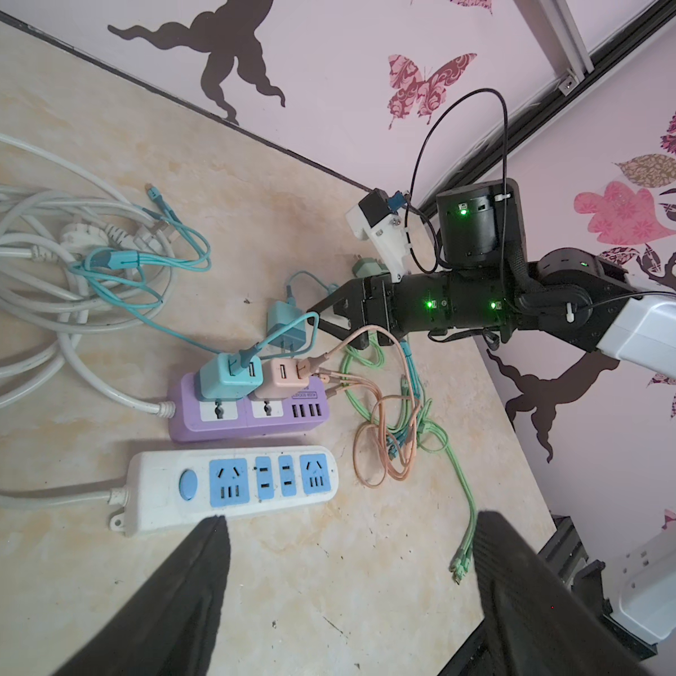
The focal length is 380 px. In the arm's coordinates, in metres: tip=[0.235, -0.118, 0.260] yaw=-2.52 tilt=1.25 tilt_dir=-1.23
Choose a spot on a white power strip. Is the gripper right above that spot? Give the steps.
White power strip: pixel (183, 487)
Spot straight below the gripper: (98, 613)
Gap right in the picture ≈ 0.024 m
Gap up in the picture ≈ 0.071 m
Picture right, in the arm's axes = (cos(yaw), sin(yaw)) = (cos(-2.52), sin(-2.52)) = (-0.813, -0.582)
Picture up, in the arm's axes = (-sin(yaw), cos(yaw)) = (0.582, -0.813)
Move = gap right · picture right + gap up · picture up = 0.024 · (-0.813, -0.582) + 0.071 · (0.582, -0.813) = (0.022, -0.072) m
Goal = tip + move = (0.235, -0.118) + (0.022, -0.072) = (0.257, -0.190) m
Length of the move = √(0.022² + (-0.072)²) = 0.075 m
Lined up (within 0.02 m)? 0.075 ≥ 0.02, so no
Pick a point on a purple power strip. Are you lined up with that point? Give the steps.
Purple power strip: pixel (205, 421)
Spot straight below the gripper: (98, 613)
Gap right in the picture ≈ 0.030 m
Gap up in the picture ≈ 0.122 m
Picture right, in the arm's axes = (cos(yaw), sin(yaw)) = (cos(-2.52), sin(-2.52)) = (-0.813, -0.582)
Picture up, in the arm's axes = (-sin(yaw), cos(yaw)) = (0.582, -0.813)
Move = gap right · picture right + gap up · picture up = 0.030 · (-0.813, -0.582) + 0.122 · (0.582, -0.813) = (0.047, -0.117) m
Goal = tip + move = (0.235, -0.118) + (0.047, -0.117) = (0.282, -0.235) m
Length of the move = √(0.047² + (-0.117)²) = 0.126 m
Lined up (within 0.02 m)? 0.126 ≥ 0.02, so no
